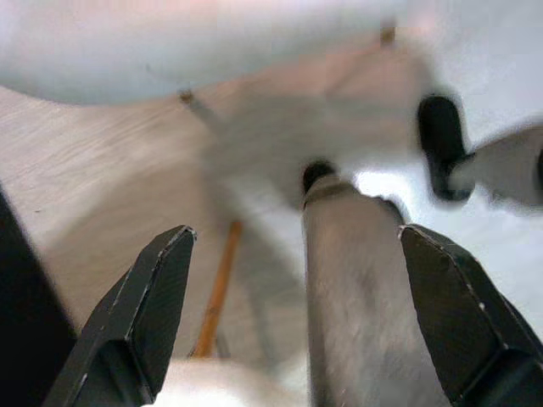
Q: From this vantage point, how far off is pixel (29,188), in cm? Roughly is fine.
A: About 64 centimetres
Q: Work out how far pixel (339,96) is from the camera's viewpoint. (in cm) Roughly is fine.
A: About 58 centimetres
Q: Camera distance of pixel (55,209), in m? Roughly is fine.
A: About 0.66 metres
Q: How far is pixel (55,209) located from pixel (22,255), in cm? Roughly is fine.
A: About 11 centimetres
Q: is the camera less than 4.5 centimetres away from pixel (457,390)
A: No
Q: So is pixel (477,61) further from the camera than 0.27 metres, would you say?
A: Yes
